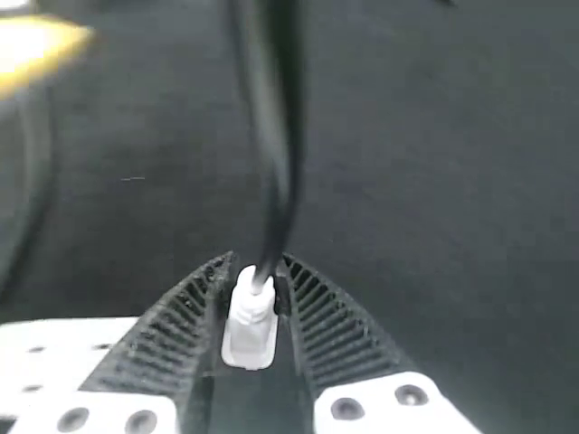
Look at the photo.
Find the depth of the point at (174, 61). 188 millimetres
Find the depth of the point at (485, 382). 158 millimetres
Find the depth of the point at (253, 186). 174 millimetres
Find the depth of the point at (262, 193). 173 millimetres
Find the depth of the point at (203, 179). 174 millimetres
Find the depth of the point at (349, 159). 180 millimetres
